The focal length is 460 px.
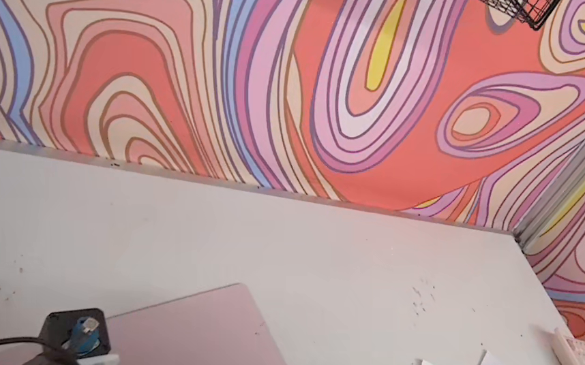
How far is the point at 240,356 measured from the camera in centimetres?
48.2

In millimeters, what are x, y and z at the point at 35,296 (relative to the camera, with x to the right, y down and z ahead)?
(-234, 103, 471)

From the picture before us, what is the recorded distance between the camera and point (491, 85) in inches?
27.15

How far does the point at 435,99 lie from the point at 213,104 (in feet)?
1.06

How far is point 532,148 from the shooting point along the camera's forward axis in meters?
0.78

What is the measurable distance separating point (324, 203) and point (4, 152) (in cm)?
41.4

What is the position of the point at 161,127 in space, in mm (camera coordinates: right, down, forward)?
(-164, -65, 655)

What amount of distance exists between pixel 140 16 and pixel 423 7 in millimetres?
346

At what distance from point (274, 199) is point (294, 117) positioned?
0.380 feet

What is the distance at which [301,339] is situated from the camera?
52.1cm

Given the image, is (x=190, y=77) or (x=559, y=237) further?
(x=559, y=237)

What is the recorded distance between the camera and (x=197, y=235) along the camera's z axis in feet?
1.95

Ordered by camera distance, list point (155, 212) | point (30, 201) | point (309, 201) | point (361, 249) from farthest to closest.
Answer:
point (309, 201) → point (361, 249) → point (155, 212) → point (30, 201)

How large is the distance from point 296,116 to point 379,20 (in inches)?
6.59

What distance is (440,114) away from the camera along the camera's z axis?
2.325 feet

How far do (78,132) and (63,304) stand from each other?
0.24 metres

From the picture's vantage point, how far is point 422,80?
670 millimetres

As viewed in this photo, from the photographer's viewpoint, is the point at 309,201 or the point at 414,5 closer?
the point at 414,5

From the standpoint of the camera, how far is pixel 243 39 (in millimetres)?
605

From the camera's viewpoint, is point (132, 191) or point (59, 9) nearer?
point (59, 9)

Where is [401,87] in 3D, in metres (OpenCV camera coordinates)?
(0.165, -0.130, 0.672)

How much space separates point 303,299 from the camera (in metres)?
0.57

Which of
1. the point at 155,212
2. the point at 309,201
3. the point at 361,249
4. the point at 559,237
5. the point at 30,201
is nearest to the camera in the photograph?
the point at 30,201
